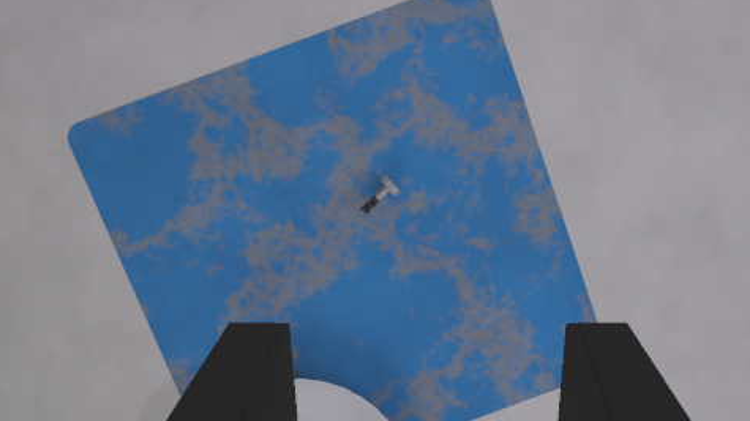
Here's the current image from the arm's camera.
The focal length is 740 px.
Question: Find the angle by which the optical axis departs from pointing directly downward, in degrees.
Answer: ~6°

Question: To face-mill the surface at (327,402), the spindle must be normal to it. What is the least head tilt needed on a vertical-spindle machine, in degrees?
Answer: ~34°

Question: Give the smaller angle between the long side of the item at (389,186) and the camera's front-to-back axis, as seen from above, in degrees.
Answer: ~48°

